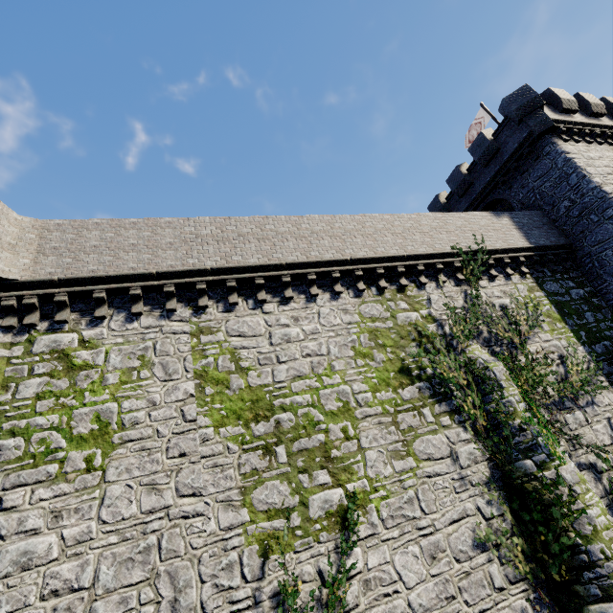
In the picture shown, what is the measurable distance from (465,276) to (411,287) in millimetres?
2936

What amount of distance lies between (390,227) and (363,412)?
27.4 ft

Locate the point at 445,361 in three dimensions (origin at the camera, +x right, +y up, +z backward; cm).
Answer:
(497, -197, -1094)

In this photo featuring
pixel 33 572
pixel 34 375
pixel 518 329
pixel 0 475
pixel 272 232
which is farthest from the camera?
pixel 518 329

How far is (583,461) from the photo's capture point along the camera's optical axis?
34.6ft

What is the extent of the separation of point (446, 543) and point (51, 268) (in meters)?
14.0

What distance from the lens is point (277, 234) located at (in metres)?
12.2

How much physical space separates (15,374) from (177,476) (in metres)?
5.18

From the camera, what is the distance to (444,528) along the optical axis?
8.55 m

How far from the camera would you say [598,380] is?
40.5ft

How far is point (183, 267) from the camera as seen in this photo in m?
10.5

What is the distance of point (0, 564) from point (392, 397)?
1026 cm

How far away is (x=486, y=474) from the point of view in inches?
376

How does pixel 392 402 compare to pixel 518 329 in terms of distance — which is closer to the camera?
pixel 392 402

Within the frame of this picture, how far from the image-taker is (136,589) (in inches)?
261

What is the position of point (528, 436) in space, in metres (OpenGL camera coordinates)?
(7.06, -4.13, -9.76)

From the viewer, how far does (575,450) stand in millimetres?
10672

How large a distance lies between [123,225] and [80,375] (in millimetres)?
5311

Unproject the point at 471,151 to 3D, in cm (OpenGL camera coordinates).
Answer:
(1108, 1037, -2055)

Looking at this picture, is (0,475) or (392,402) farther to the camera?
(392,402)

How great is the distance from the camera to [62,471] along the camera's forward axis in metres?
7.39

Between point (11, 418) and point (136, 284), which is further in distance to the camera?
point (136, 284)

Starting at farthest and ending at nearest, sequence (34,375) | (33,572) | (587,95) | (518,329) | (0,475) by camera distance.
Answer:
1. (587,95)
2. (518,329)
3. (34,375)
4. (0,475)
5. (33,572)
